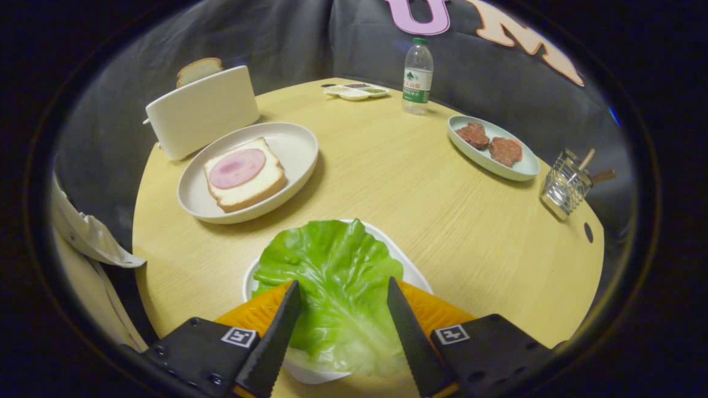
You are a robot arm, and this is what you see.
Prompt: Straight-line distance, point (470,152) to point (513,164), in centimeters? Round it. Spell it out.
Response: eleven centimetres

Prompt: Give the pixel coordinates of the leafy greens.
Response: (334,281)

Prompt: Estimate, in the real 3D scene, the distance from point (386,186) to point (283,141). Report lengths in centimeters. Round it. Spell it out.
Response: eighteen centimetres

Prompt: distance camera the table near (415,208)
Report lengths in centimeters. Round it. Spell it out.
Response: twenty-two centimetres

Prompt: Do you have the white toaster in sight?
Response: yep

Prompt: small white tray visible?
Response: yep

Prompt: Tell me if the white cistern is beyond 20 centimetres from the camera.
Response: white cistern not found

